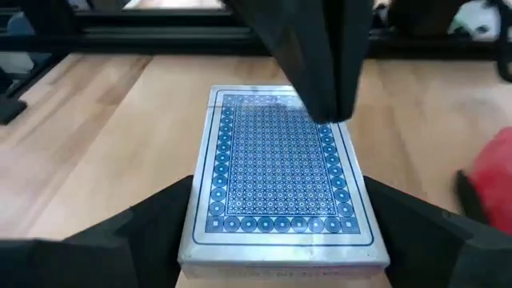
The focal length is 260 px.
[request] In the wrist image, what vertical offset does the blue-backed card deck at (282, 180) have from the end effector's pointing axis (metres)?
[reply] Up 0.005 m
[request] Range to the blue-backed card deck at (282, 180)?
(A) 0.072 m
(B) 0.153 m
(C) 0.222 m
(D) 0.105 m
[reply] D
